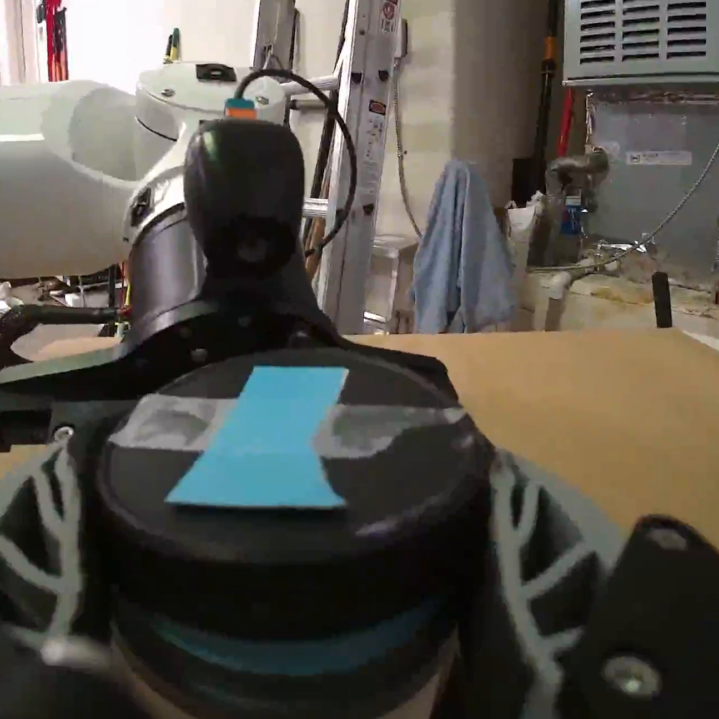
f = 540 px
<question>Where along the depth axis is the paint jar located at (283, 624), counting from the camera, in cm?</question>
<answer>7 centimeters</answer>
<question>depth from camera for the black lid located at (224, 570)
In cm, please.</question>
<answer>7 centimeters</answer>
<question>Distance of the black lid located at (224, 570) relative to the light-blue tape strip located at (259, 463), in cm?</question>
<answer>2 centimeters</answer>
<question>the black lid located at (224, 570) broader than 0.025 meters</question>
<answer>yes</answer>
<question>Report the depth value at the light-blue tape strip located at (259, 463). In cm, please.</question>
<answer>9 centimeters</answer>
